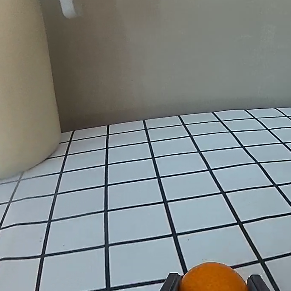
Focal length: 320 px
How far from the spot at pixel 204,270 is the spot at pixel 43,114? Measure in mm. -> 259
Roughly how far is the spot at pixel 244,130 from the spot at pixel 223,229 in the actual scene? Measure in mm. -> 180
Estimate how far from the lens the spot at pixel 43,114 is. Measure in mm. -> 329
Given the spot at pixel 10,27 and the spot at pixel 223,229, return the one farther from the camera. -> spot at pixel 10,27
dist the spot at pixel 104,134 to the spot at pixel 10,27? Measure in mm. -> 175
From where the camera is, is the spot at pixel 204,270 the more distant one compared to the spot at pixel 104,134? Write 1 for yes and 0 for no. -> 0
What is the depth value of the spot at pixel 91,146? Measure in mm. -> 361
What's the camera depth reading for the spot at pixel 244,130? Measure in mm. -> 358
